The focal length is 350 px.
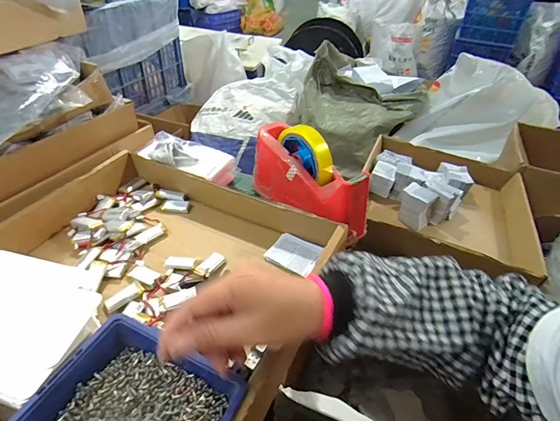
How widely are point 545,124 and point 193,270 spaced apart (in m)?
1.364

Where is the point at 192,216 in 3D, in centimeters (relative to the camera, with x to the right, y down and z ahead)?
(-13.0, 0.9, 52.9)

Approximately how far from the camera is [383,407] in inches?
35.61

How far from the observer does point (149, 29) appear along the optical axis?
1.381 meters

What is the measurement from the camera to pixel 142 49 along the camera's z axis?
4.504 ft

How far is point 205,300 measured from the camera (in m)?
0.245

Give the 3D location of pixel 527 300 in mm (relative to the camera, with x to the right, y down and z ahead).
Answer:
(207, 75, 289)

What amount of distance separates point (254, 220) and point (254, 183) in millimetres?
85

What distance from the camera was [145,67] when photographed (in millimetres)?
1490

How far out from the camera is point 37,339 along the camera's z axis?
0.312 meters

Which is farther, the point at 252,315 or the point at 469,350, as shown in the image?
the point at 469,350

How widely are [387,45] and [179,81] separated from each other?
163.1cm

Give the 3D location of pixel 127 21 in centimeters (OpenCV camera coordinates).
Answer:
(-55.6, -69.3, 128.2)

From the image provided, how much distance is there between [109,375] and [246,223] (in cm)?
26.1

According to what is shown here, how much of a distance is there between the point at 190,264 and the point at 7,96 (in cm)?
29.7

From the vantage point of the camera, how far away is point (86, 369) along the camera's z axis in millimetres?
301

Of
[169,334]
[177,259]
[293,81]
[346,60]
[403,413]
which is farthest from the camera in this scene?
[293,81]

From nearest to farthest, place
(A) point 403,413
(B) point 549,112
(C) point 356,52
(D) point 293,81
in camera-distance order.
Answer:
(A) point 403,413
(B) point 549,112
(D) point 293,81
(C) point 356,52

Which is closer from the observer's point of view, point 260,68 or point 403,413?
point 403,413

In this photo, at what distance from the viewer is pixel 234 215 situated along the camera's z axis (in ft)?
1.704

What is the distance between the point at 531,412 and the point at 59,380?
1.184 feet

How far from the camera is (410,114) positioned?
1.289 metres

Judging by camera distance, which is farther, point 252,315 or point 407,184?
point 407,184
